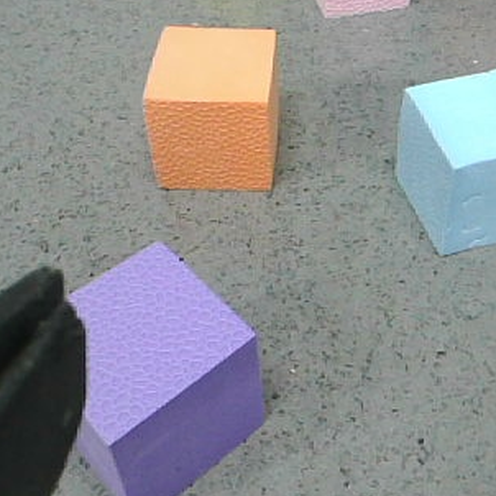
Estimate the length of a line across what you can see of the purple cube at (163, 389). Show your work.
Physical span ≈ 8.3 cm
Edges: (82, 287), (219, 459)
Span in pixels = sqrt((219 - 82)^2 + (459 - 287)^2) = 220 px
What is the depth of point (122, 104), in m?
0.467
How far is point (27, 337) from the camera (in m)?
0.093
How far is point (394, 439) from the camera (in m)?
0.316
